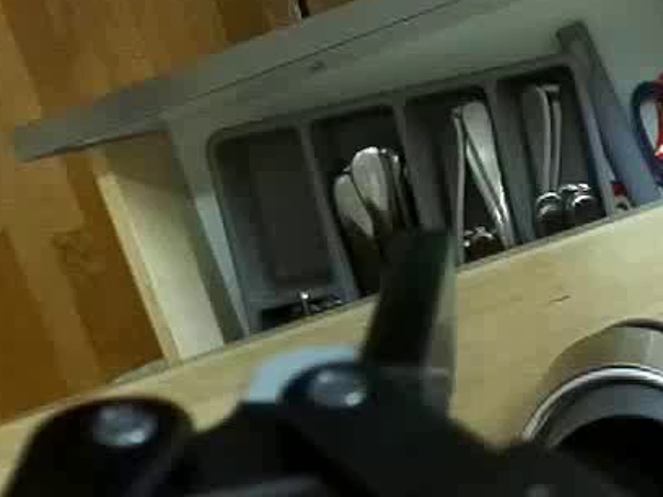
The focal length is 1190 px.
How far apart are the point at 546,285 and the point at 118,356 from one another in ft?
4.026

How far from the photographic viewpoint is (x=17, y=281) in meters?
1.791

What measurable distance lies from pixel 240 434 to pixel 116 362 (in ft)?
5.495

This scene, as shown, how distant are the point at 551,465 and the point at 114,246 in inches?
65.73

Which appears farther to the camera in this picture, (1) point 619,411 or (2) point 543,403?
(2) point 543,403

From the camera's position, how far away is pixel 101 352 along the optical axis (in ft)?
5.810

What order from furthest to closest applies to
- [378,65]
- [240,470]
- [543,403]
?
1. [378,65]
2. [543,403]
3. [240,470]

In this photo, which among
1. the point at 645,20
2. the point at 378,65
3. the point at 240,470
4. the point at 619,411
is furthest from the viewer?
the point at 378,65

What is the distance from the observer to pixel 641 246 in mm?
593

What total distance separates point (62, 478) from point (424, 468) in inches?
1.21

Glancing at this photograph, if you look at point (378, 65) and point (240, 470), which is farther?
point (378, 65)

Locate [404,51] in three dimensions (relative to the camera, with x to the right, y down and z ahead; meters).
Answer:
(0.049, -0.132, 0.798)

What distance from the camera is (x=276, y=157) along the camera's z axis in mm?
826

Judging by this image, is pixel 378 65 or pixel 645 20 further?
pixel 378 65

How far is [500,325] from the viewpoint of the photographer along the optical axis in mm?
622

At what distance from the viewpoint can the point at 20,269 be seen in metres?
1.786

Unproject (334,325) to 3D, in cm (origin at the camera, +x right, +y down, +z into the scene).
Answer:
(0.3, 4.0, 65.2)

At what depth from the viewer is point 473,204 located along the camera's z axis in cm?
78.4

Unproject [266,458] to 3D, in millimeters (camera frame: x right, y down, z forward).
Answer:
(-6, 20, 117)

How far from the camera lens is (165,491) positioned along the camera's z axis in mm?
107

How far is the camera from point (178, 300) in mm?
802

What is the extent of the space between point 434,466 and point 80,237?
1686mm

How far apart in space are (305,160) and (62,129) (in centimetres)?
15.9
